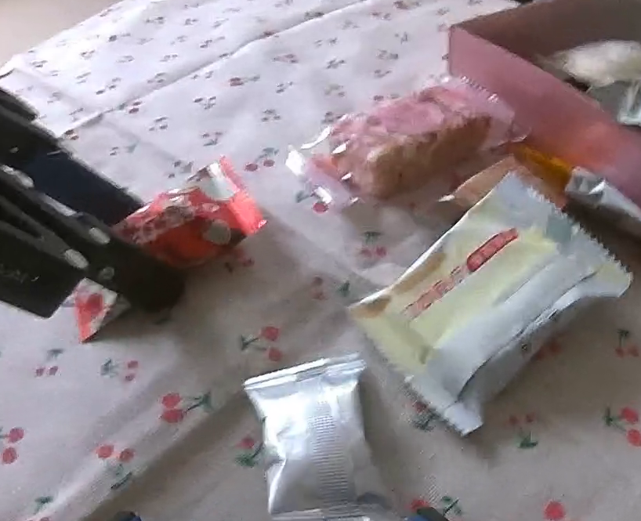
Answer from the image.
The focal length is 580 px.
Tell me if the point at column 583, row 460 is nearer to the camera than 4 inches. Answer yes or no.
no
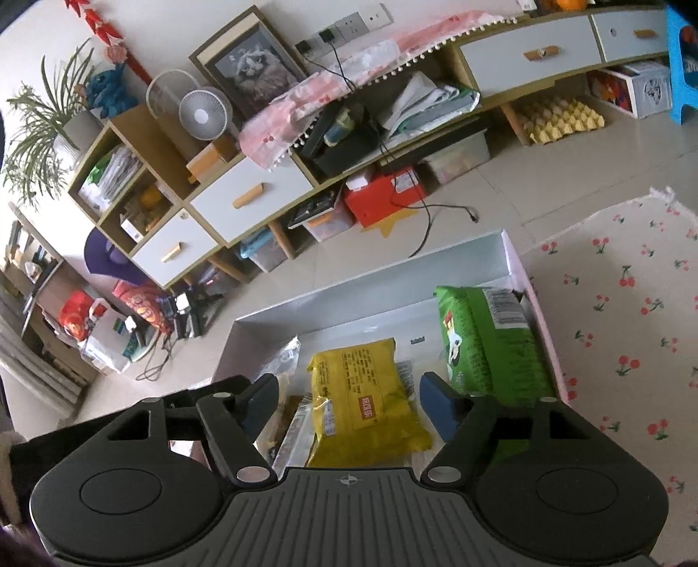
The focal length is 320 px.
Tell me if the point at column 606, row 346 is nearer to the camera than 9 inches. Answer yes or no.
yes
